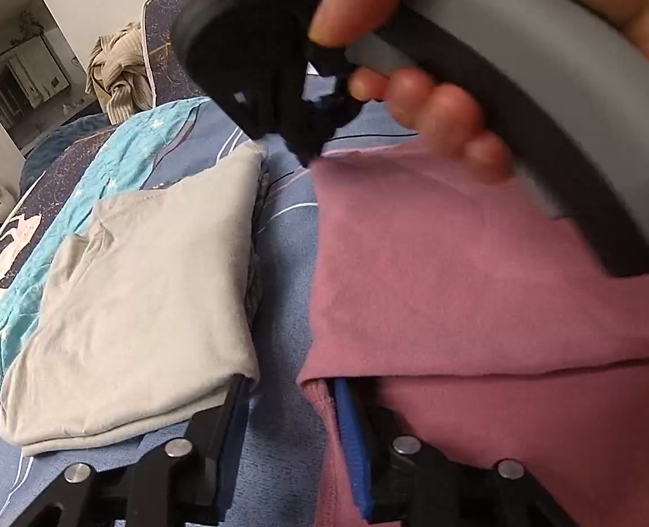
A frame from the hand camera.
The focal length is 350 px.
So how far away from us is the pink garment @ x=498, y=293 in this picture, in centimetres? 12.4 cm
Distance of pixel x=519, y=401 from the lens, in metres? 0.096 m
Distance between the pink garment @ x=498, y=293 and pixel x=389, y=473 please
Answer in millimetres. 83 mm
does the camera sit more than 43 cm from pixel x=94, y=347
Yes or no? no
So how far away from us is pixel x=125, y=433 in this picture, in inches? 5.4 in
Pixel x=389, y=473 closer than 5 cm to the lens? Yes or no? no
